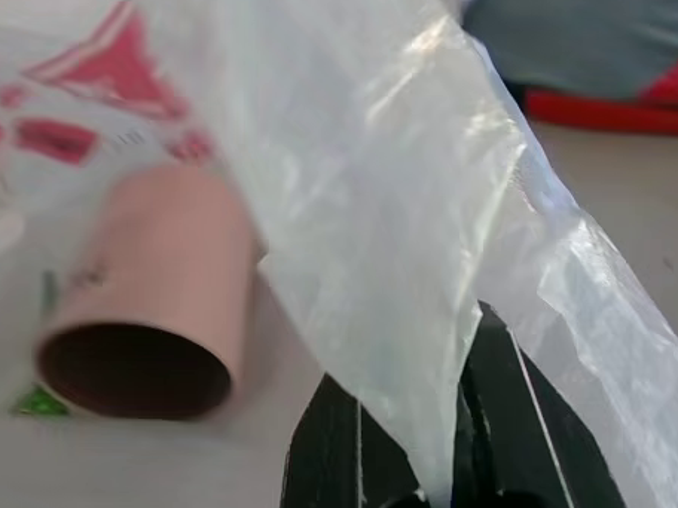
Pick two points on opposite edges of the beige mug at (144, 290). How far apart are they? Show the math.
Actual size ≈ 6.9 cm
Opposite edges: (84, 261), (244, 338)
Size in pixels = √((244 - 84)² + (338 - 261)²) = 178 px
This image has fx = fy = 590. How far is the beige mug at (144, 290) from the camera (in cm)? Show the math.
Depth = focal length · actual size / size in pixels = 590 · 6.9 / 178 = 22.9 cm
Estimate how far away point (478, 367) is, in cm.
6.7
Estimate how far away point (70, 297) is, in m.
0.22
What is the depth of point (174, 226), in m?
0.24
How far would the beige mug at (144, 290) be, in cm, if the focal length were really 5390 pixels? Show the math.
Depth = focal length · actual size / size in pixels = 5390 · 6.9 / 178 = 208.9 cm
